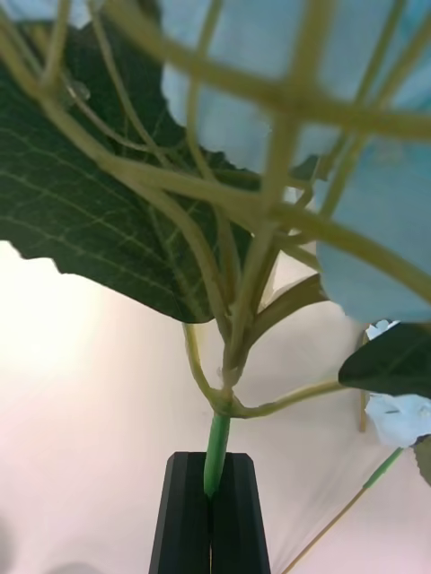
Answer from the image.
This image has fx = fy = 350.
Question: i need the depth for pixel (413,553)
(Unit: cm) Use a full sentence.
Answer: The estimated depth of pixel (413,553) from the camera is 29.5 cm.

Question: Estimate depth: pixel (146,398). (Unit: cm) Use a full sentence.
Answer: Pixel (146,398) lies at roughly 27.7 cm from the camera.

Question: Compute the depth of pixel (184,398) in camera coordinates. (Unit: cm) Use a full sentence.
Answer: The distance from the camera to pixel (184,398) is 27.9 cm.

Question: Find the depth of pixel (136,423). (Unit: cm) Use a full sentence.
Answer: Pixel (136,423) appears at a camera distance of 27.7 cm.

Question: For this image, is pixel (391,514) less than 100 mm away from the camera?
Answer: No.

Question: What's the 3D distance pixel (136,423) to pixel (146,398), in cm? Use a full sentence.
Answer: The direct distance between pixel (136,423) and pixel (146,398) works out to 2.1 cm.

